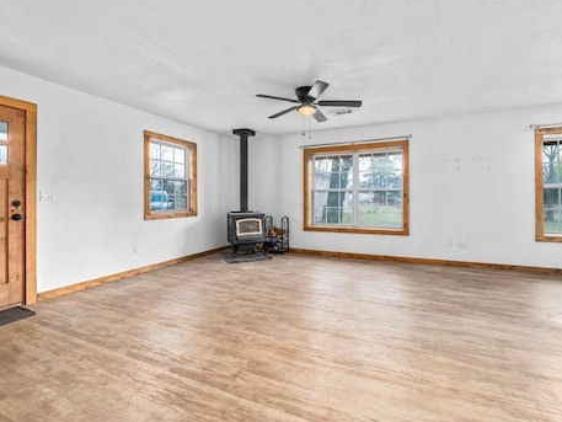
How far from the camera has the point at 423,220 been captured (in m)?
5.02

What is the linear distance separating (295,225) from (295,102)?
2.96 m

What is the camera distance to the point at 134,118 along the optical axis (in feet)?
14.8

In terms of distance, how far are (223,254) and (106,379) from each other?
13.4 feet

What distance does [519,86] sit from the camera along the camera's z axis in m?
3.45

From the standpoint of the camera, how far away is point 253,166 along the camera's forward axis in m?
6.61

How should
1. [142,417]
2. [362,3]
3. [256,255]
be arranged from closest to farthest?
[142,417] < [362,3] < [256,255]

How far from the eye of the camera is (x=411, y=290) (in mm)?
3583

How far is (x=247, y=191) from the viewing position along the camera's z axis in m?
6.19

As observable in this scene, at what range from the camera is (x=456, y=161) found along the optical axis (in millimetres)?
4760

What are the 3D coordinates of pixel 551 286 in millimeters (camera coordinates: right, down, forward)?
(3379, 928, 3639)

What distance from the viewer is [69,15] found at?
7.37ft

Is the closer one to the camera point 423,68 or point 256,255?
point 423,68

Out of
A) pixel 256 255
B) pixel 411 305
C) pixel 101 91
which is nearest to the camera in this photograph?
pixel 411 305

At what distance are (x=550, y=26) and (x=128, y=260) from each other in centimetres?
531

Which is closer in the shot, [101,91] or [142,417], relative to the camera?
[142,417]

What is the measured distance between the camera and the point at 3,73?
3.18 meters

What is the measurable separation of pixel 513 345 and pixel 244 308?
7.60ft

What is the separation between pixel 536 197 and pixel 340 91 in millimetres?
3341

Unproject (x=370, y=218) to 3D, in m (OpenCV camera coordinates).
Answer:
(1.70, 0.13, 5.59)

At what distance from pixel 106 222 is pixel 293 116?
10.2ft

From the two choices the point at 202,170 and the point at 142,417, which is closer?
the point at 142,417

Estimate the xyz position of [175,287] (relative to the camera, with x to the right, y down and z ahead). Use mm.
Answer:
(-1311, 949, 3920)
